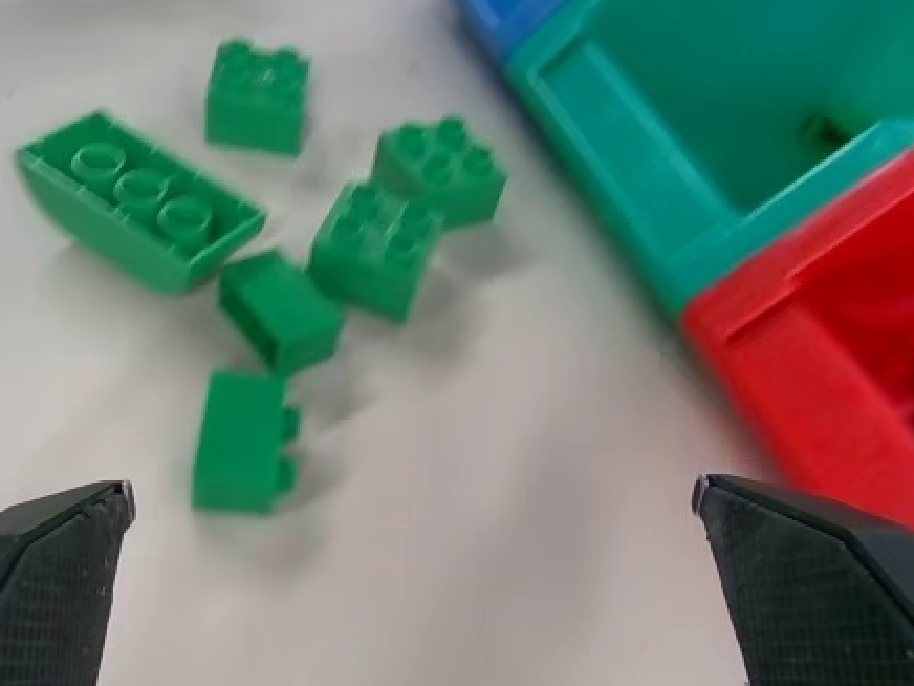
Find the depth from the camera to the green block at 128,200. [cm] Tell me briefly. Close to 21.9 cm.
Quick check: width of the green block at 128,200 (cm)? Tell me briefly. I'd put it at 3.3 cm.
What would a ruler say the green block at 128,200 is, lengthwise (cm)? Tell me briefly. It's 6.0 cm long.
